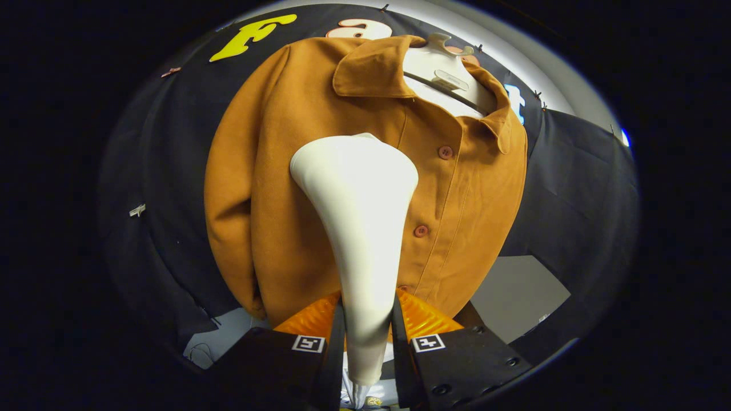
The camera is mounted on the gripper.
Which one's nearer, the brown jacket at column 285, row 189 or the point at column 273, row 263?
brown jacket at column 285, row 189

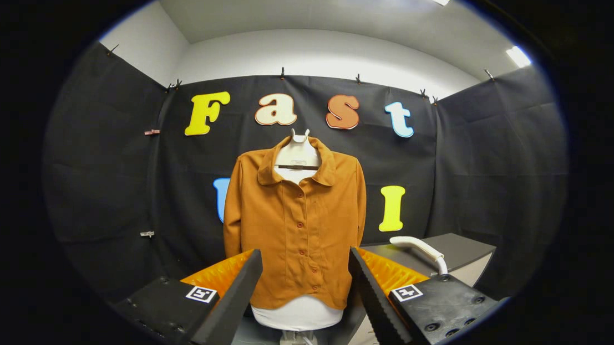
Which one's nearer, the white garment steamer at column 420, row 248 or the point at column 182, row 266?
white garment steamer at column 420, row 248

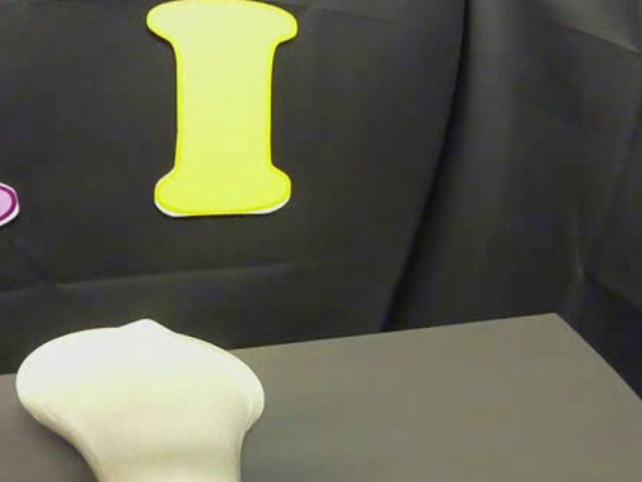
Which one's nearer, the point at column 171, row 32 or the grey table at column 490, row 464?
grey table at column 490, row 464

